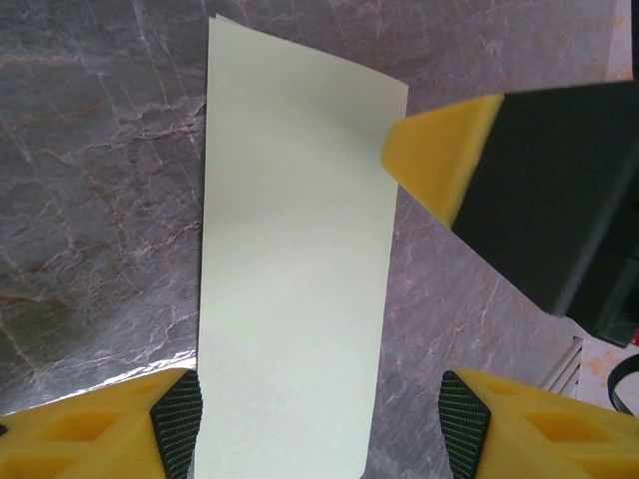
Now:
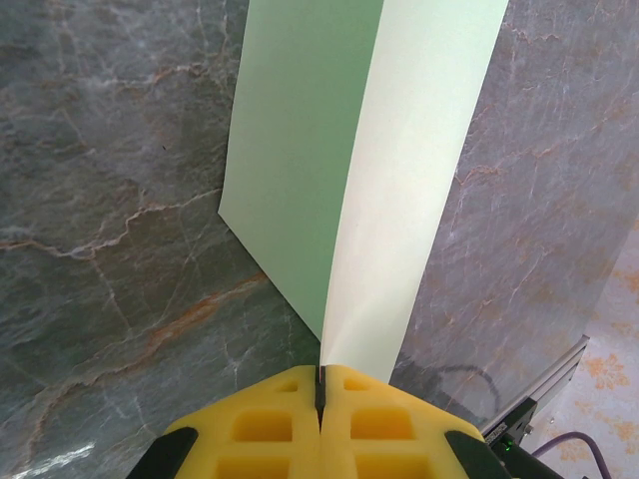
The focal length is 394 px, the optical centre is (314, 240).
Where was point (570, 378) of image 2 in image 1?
[577, 381]
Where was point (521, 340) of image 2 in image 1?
[507, 355]
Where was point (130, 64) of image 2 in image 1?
[157, 234]
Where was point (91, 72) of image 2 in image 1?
[136, 246]
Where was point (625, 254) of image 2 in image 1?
hidden
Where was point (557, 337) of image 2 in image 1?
[545, 345]
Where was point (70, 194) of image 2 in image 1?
[130, 321]
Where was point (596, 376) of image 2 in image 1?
[600, 375]
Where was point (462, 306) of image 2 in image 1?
[437, 337]
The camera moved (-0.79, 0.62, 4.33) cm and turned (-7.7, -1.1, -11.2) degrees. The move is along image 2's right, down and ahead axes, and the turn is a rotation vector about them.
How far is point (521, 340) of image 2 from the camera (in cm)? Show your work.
In image 1: (507, 355)
Lens distortion: small
With the camera's turn undone = (507, 355) rotated by (7.7, 1.1, 11.2) degrees = (489, 335)
Disparity in x = 489 - 521 = -32 px
Pixels from centre = 489 - 314 = 175 px
Depth = (focal length * move right - pixels from centre * move ahead) / disparity = (394 * (-0.79) - 175 * 4.33) / (-32) = (-311.26 - 757.75) / (-32) = -1069.01 / (-32) = 33.4 cm
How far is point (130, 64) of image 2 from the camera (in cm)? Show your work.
In image 1: (157, 234)
Lens distortion: small
With the camera's turn undone = (157, 234) rotated by (7.7, 1.1, 11.2) degrees = (173, 151)
Disparity in y = 151 - 64 = 87 px
Pixels from centre = 151 - 240 = -89 px
Depth = (focal length * move down - pixels from centre * move ahead) / disparity = (394 * 0.62 - (-89) * 4.33) / 87 = (244.28 - (-385.37)) / 87 = 629.65 / 87 = 7.2 cm
